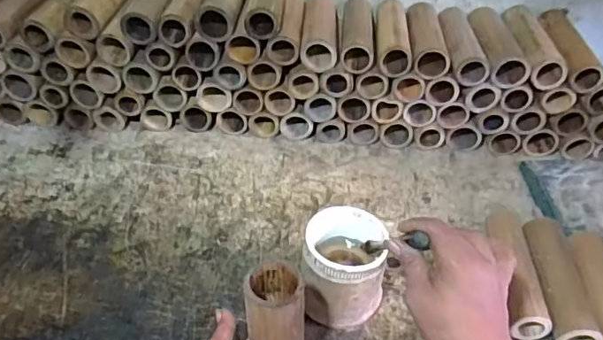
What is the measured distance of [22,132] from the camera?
3.003 ft

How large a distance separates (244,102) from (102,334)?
0.432 m

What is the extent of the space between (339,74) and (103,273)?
457mm

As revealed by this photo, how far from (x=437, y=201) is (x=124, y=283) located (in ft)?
1.568

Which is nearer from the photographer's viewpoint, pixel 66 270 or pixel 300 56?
pixel 66 270

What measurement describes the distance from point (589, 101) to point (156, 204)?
70.6 cm

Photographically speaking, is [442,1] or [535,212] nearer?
[535,212]

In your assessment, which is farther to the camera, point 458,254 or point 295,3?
point 295,3

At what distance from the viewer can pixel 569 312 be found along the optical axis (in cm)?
62.5

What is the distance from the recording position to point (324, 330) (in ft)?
2.125

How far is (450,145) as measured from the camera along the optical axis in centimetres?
90.6

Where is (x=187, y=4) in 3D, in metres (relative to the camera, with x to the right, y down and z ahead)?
(-0.180, -0.260, 0.813)

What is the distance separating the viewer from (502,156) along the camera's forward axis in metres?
0.906

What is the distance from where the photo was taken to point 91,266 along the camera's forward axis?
2.329ft

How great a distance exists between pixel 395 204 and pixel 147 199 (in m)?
0.386

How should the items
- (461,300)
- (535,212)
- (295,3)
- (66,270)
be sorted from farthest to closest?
(295,3) → (535,212) → (66,270) → (461,300)

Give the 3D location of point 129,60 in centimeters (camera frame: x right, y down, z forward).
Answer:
(-27.8, -17.7, 83.4)

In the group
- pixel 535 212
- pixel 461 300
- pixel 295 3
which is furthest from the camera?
pixel 295 3

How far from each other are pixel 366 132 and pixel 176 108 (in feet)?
1.099

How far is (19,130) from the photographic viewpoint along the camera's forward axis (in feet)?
3.013

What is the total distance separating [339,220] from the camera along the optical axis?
0.630 meters

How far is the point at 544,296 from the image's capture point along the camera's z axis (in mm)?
646

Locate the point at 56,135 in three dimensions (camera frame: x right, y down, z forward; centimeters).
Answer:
(-43.5, -6.2, 91.3)
